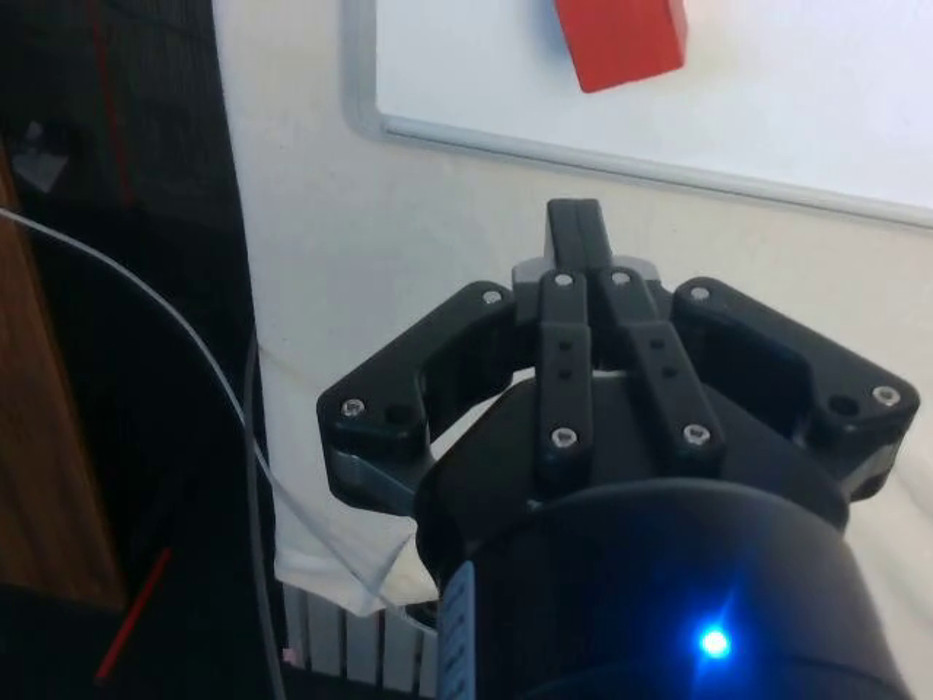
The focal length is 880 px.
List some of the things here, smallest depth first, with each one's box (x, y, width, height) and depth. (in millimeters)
red block: [555, 0, 133, 93]; 410 mm
white board: [376, 0, 557, 226]; 465 mm

